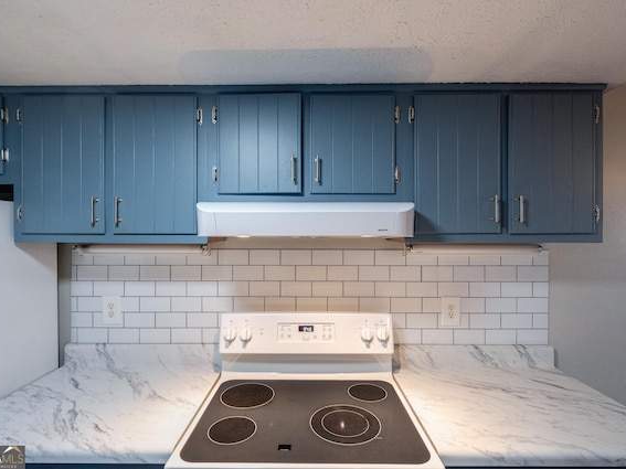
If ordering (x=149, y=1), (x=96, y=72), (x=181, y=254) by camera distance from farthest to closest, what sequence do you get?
(x=181, y=254) > (x=96, y=72) > (x=149, y=1)

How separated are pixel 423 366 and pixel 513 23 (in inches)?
57.2

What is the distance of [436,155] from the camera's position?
57.2 inches

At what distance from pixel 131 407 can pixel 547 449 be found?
4.72 feet

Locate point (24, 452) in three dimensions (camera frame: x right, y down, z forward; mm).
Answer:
(-904, 686, 1072)

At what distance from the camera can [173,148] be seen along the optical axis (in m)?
1.45

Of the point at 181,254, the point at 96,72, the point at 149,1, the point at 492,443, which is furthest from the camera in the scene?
the point at 181,254

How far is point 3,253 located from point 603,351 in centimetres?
272

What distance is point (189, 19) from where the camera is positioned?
3.32ft

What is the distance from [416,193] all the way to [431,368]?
88cm

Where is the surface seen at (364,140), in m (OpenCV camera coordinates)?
(0.22, -0.39, 1.45)

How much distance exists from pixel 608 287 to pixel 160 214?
6.85 ft

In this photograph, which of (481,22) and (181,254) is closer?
(481,22)

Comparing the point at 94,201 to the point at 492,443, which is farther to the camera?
the point at 94,201

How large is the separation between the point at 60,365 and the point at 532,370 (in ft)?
7.63

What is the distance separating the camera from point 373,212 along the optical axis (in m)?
1.23

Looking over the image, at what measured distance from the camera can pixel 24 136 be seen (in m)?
1.44

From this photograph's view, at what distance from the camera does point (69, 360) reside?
1692 millimetres

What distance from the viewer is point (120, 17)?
39.3 inches

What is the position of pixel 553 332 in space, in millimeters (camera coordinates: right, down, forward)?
(1200, 490, 1744)

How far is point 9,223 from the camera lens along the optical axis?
1450mm

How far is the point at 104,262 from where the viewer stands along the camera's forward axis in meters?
1.73

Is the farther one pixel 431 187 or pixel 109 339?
pixel 109 339
